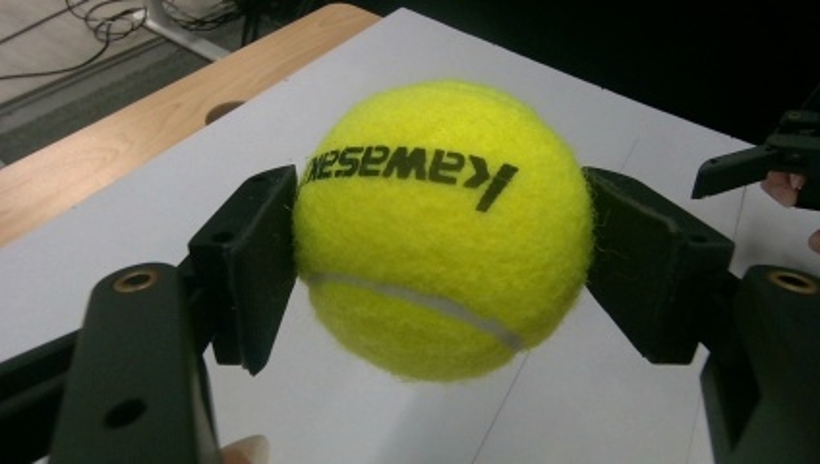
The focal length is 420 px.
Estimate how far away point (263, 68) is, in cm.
43.7
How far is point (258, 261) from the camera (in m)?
0.081
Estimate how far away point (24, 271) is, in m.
0.247
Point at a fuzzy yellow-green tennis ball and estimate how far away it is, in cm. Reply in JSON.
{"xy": [443, 227], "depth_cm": 7.8}
